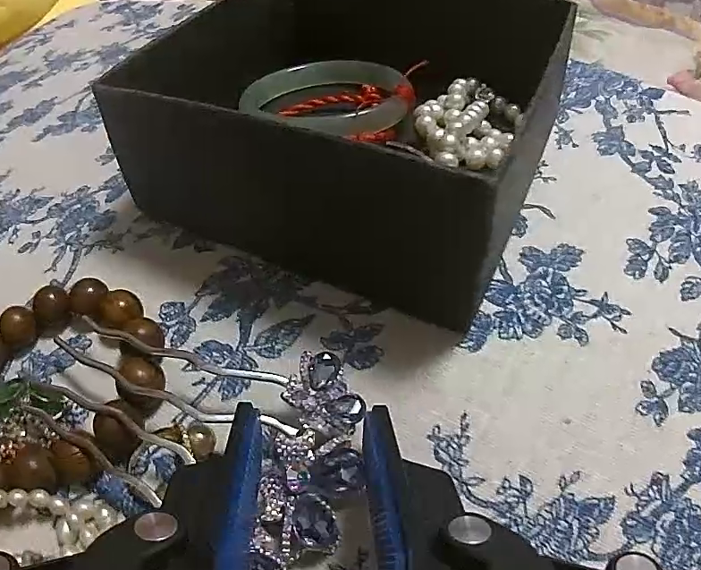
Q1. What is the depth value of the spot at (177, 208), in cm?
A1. It's 18 cm away.

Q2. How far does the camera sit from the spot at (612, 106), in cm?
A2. The camera is 23 cm from the spot at (612, 106).

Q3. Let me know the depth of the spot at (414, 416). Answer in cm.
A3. About 14 cm from the camera.

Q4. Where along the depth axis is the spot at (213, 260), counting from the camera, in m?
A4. Around 0.18 m.

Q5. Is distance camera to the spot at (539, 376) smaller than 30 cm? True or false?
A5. true

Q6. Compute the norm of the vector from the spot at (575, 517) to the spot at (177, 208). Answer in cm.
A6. They're about 15 cm apart.

